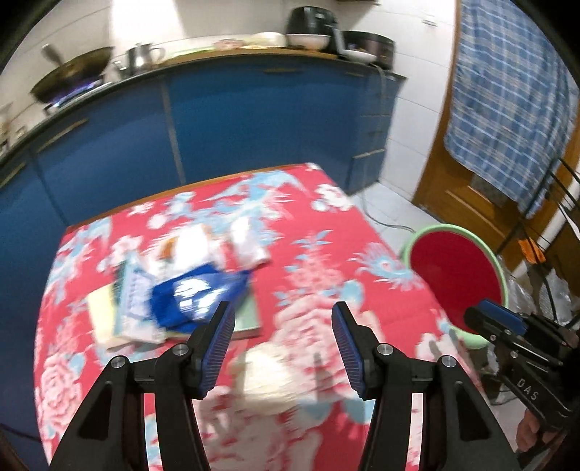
Operator: How far does the wooden door located at (x=471, y=202) lie from the point of view of this shot?
(A) 50.8 centimeters (B) 95.2 centimeters
Robot: (B) 95.2 centimeters
Operator: distance from camera to the blue bag located at (x=191, y=294)?
(A) 32.4 centimeters (B) 121.0 centimeters (C) 62.7 centimeters (D) 16.8 centimeters
Robot: (D) 16.8 centimeters
Operator: which is nearer, the red floral tablecloth located at (x=326, y=253) or the bucket located at (x=452, y=275)
(A) the bucket (B) the red floral tablecloth
Robot: (B) the red floral tablecloth
Operator: Does the camera see the spot at pixel (x=276, y=267) from a shorter distance than the crumpled white paper located at (x=268, y=377)?
(A) No (B) Yes
Robot: (A) No
Operator: What distance separates the spot at pixel (x=133, y=345) from the camera?
(A) 145.1 centimeters (B) 36.8 centimeters (C) 73.1 centimeters (D) 18.6 centimeters
Robot: (D) 18.6 centimeters
Operator: Tell me the distance from the viewpoint to the spot at pixel (x=122, y=345).
(A) 10.5 centimeters (B) 31.9 centimeters (C) 18.3 centimeters
Robot: (C) 18.3 centimeters
